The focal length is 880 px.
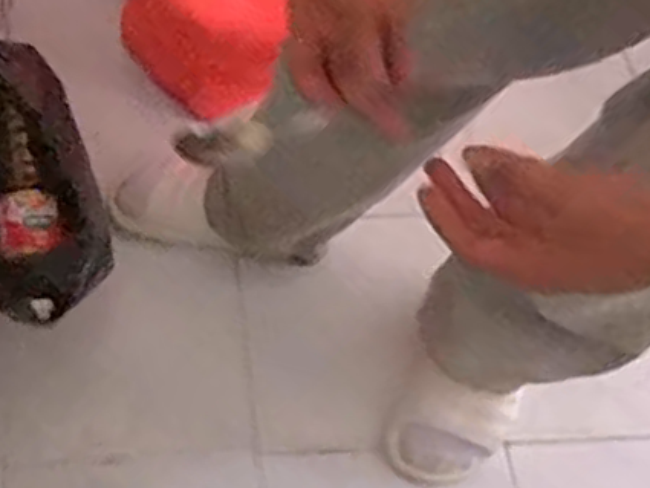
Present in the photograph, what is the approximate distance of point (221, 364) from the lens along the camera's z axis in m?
1.129

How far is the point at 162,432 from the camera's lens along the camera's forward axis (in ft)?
3.597

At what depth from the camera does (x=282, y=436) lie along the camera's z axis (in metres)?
1.120

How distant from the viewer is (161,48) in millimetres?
1205

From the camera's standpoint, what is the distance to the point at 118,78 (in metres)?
1.569

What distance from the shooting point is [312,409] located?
3.720 ft

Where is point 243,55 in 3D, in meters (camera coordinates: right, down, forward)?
(-0.118, -0.261, 1.219)

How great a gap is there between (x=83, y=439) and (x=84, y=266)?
31.7cm

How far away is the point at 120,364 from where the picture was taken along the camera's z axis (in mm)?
1097

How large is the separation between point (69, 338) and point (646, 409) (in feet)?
2.398

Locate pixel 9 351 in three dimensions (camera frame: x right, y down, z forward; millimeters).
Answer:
(-390, 134, 1038)

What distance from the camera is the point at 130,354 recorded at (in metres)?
1.103

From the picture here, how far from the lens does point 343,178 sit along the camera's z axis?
1048 millimetres

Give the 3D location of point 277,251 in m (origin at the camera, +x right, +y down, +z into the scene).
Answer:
(-0.065, 0.009, 1.083)
